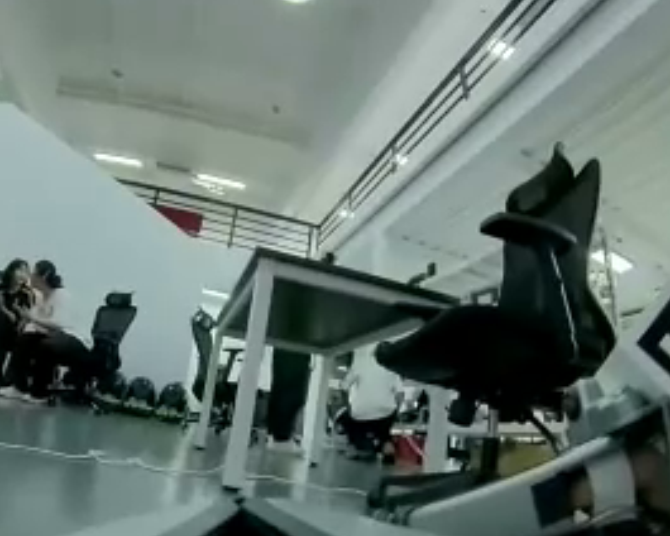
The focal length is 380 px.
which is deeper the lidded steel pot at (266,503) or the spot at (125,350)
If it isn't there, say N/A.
N/A
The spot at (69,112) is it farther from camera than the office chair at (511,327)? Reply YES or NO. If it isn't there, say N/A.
YES
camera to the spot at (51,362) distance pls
roughly 227 cm
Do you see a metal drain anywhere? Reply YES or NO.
NO
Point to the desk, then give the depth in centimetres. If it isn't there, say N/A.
(299,304), 150 cm
